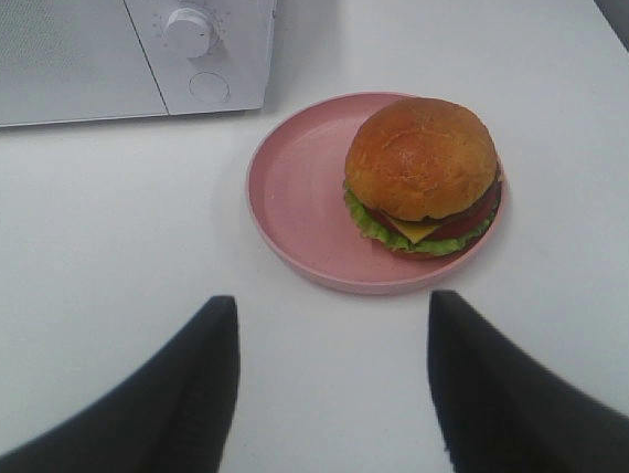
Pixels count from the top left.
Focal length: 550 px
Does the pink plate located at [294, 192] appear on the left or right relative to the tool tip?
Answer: left
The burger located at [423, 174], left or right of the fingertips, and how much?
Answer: right 0.066 metres
